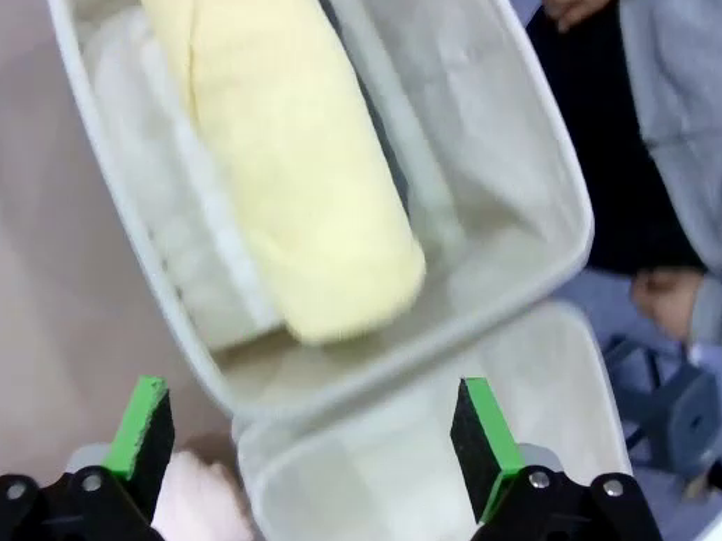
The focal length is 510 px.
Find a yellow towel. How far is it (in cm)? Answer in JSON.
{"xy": [282, 154], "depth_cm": 22.3}
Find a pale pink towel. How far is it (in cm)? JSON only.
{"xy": [199, 509], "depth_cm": 28.2}
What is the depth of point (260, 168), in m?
0.226
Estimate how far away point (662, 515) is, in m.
1.567
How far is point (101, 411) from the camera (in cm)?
32.3
